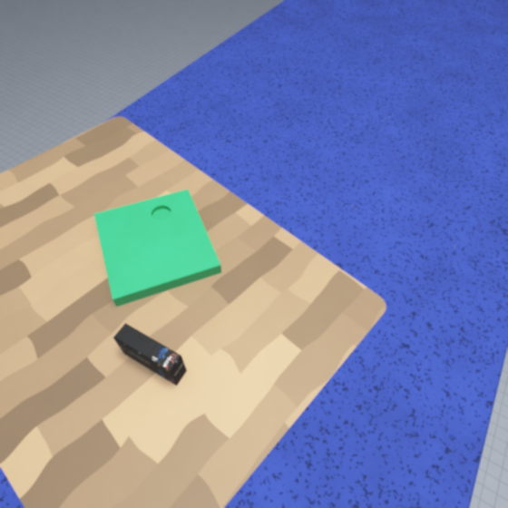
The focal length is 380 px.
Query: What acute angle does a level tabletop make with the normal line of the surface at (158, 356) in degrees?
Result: 89
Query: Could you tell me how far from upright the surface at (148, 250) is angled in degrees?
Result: 90
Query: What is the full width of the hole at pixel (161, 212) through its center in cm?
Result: 2.0
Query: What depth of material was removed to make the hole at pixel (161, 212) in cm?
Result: 0.5
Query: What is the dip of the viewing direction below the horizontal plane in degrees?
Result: 54
